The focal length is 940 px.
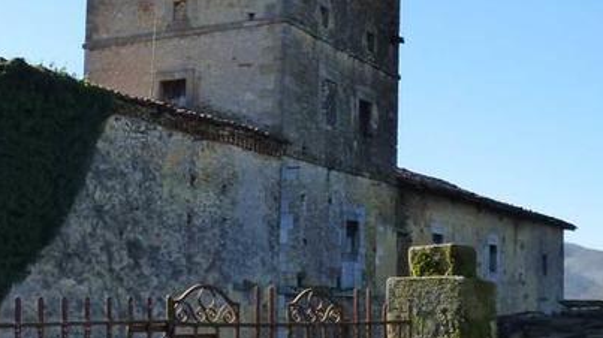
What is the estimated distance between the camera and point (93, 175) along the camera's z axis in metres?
15.7

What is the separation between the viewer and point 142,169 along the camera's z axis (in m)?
16.7

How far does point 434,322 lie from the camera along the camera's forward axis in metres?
5.45

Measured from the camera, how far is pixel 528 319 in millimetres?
16376

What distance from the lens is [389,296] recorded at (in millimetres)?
5659

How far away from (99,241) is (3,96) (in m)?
2.85

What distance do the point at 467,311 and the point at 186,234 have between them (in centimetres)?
1250

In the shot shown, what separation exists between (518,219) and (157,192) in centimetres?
1681

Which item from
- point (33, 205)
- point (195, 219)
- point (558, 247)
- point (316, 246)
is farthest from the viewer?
point (558, 247)

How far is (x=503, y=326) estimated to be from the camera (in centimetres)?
1659

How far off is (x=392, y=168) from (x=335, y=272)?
12.2 ft

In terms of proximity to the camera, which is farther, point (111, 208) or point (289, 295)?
point (289, 295)

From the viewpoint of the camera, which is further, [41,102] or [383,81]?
[383,81]

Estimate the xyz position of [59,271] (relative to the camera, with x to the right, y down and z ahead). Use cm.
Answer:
(-381, 162, 1497)

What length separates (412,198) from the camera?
2497 centimetres

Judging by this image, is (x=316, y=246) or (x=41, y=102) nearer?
(x=41, y=102)

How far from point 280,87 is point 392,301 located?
14684 mm

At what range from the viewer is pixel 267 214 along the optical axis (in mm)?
19634

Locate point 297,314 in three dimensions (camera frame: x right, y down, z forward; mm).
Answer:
(-24, 811, 5215)

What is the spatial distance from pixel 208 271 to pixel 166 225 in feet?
4.81

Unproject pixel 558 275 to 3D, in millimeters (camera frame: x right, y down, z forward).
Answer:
(9246, 3837, 33367)

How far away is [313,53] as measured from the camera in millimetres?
21204

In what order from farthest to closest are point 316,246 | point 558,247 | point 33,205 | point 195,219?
point 558,247 → point 316,246 → point 195,219 → point 33,205
